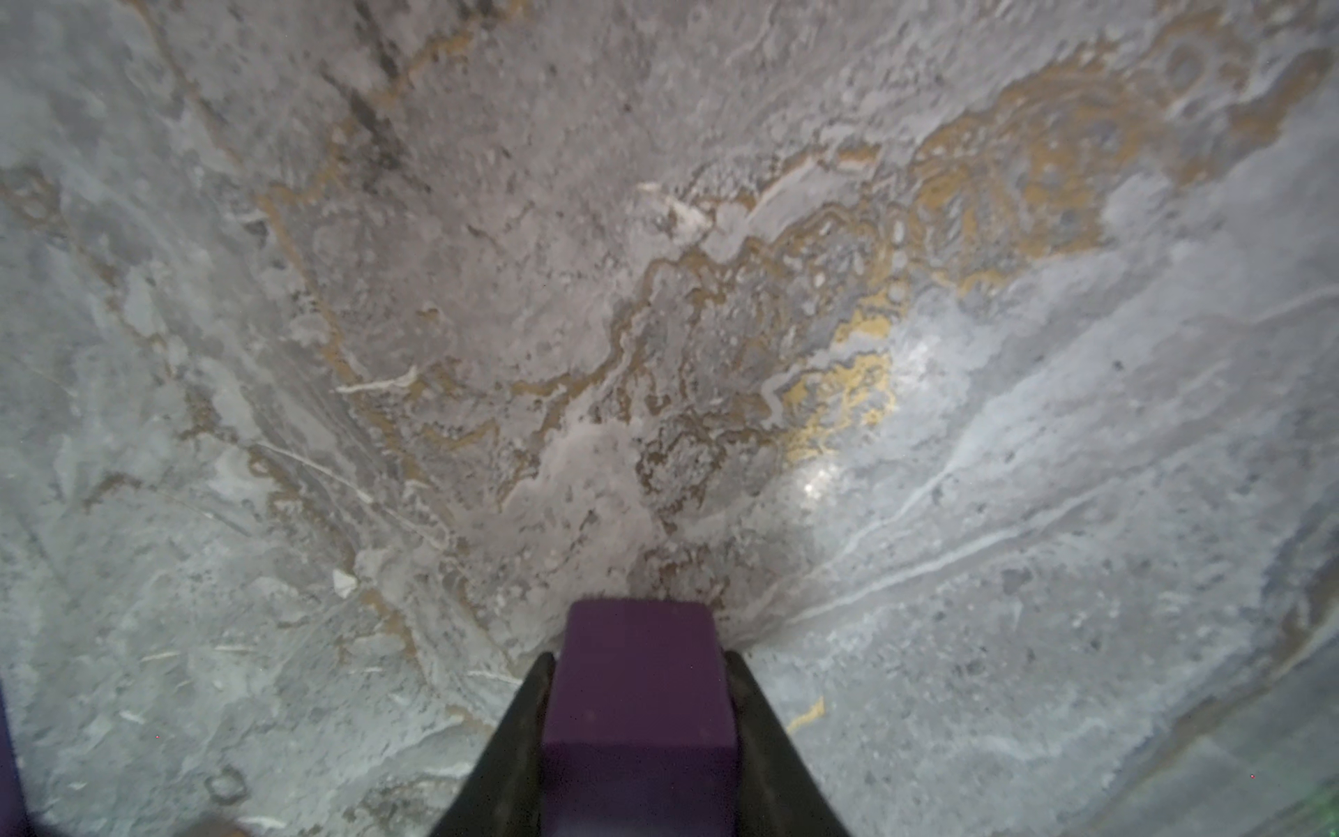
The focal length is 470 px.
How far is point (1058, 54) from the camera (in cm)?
6.8
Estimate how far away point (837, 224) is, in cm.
7.7
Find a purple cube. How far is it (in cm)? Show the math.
Pixel: (639, 768)
Edges: (545, 718), (733, 718)
Size in pixels = 733 − 545 = 188 px
Real size ≈ 2.9 cm
Depth = focal length × real size ÷ size in pixels = 470 × 2.9 ÷ 188 = 7.2 cm
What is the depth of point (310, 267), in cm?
8.6
